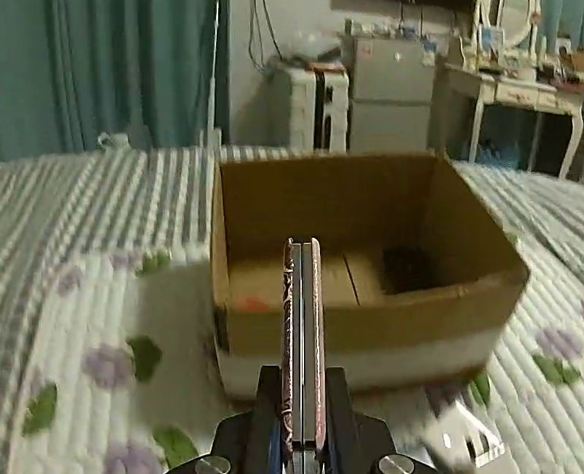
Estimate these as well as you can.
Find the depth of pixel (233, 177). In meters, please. 0.404m
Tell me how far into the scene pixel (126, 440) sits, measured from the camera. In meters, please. 0.265m
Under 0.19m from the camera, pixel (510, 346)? no
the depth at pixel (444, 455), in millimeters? 272mm
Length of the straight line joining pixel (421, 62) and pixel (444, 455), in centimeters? 198.1cm
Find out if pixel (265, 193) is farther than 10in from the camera yes
